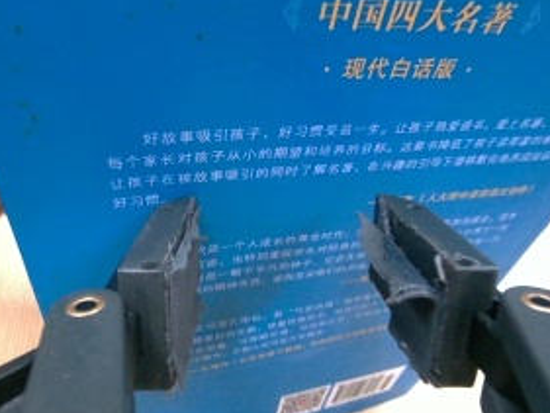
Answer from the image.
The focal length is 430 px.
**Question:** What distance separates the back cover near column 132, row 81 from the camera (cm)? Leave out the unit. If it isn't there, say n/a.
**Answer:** 8.9

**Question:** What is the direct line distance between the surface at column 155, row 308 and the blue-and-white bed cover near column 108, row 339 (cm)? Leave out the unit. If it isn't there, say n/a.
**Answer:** n/a

